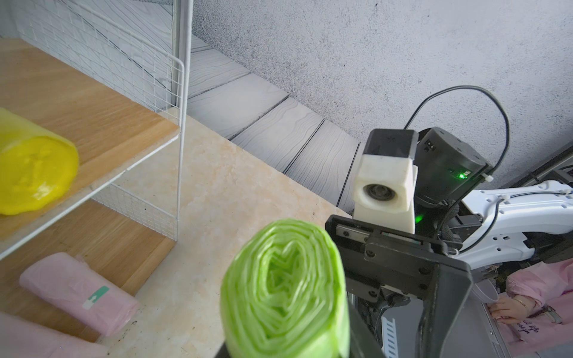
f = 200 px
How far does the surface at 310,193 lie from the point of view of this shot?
The surface at 310,193 sits about 68 centimeters away.
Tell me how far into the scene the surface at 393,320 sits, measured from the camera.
50 centimeters, roughly.
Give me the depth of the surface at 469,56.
Close to 44 centimeters.
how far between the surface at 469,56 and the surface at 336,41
They're about 29 centimeters apart.
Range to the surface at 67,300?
The surface at 67,300 sits about 25 centimeters away.
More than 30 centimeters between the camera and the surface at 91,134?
no
